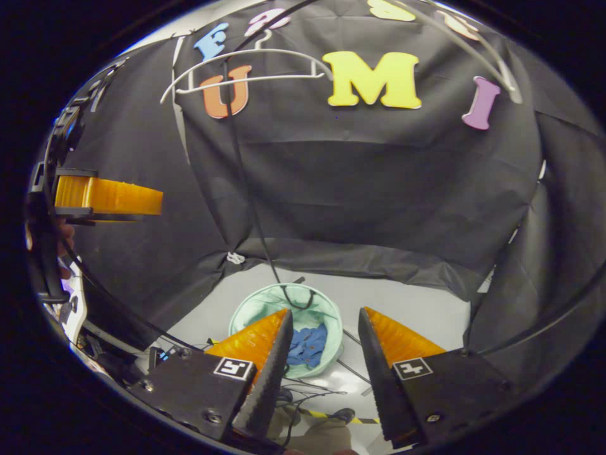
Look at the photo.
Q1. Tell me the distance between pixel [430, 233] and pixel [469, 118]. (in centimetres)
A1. 71.3cm

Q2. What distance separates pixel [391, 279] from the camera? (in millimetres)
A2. 1214mm

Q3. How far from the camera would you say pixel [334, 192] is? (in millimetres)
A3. 969mm

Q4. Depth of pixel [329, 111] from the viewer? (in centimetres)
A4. 68.1cm

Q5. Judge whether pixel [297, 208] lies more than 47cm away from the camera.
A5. Yes

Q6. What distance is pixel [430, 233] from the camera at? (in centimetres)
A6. 93.7cm

